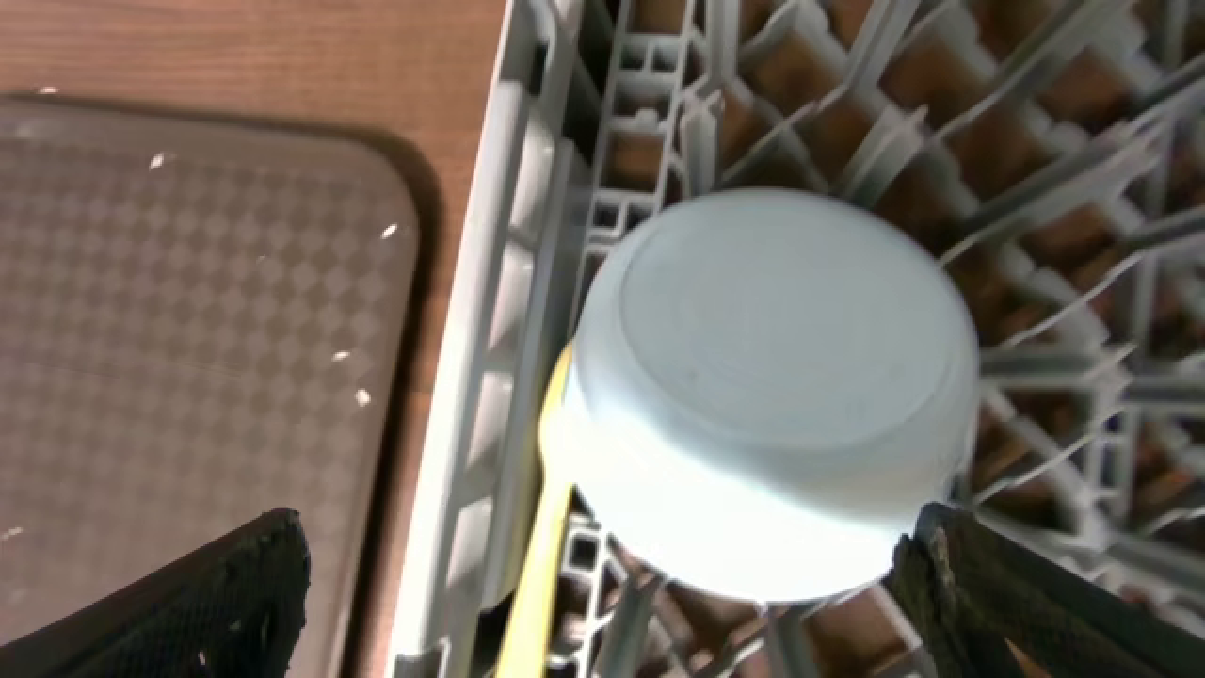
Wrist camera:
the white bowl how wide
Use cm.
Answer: 9.7
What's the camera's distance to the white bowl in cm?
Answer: 13.5
